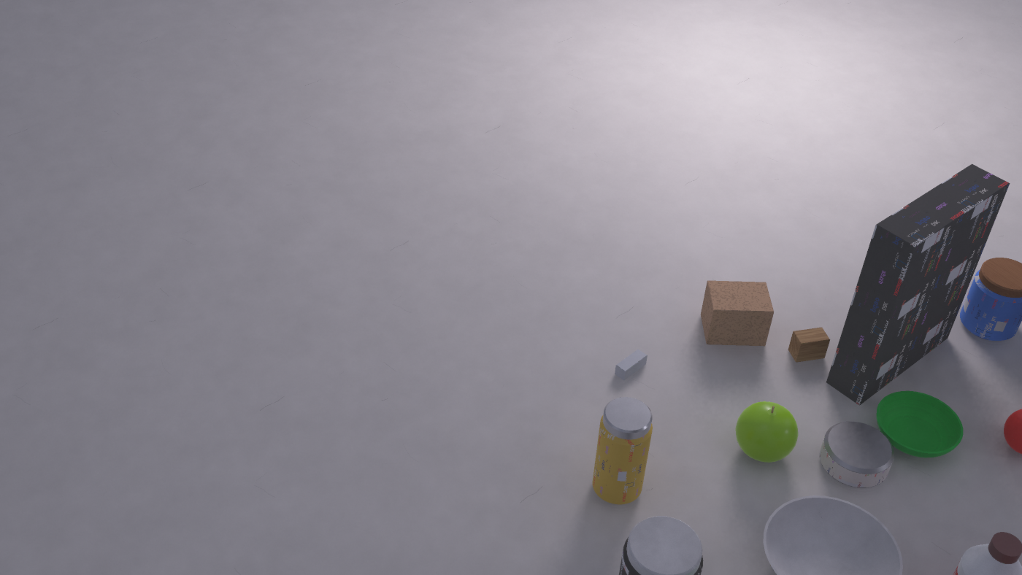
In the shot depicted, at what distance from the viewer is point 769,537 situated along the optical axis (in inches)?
49.86

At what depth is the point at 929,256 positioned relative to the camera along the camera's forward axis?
1344mm

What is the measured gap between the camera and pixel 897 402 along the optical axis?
1.450 meters

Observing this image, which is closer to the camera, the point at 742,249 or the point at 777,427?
the point at 777,427

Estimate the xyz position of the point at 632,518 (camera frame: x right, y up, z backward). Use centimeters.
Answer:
(14.4, -27.3, -131.5)

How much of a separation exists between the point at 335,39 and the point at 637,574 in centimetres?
137.9

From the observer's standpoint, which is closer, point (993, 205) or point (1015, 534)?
point (1015, 534)

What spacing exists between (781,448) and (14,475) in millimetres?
921

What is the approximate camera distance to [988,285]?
5.018 ft

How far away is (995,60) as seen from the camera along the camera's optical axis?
2.199m

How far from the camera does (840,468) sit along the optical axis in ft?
4.431

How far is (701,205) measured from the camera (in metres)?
1.796

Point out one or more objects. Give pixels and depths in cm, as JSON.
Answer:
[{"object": "bowl", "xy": [919, 424], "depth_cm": 144.2}, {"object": "block", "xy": [809, 344], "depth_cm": 150.8}]

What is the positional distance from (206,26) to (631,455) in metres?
1.374

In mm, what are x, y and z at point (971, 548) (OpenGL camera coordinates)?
(484, -274, -1168)

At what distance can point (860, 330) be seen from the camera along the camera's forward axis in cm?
141.2

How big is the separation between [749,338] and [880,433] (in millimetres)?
230

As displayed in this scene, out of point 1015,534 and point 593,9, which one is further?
point 593,9
